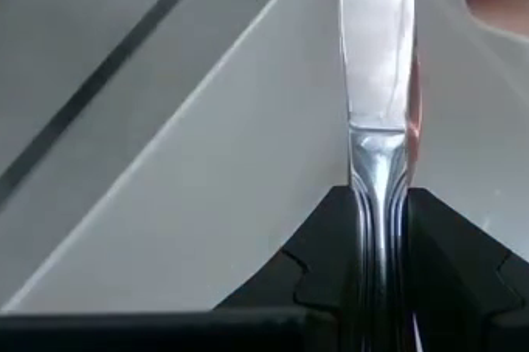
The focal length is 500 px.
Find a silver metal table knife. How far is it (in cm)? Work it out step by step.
Pixel: (377, 53)
Edges: (349, 118), (408, 117)
Apparent size = sqrt((408 - 349)**2 + (118 - 117)**2) = 59 px
True size ~ 1.3 cm
Distance from the camera = focal length * true size / apparent size = 500 * 1.3 / 59 = 11.0 cm
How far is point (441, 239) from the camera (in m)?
0.079
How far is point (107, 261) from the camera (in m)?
0.110
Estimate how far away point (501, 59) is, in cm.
18.0
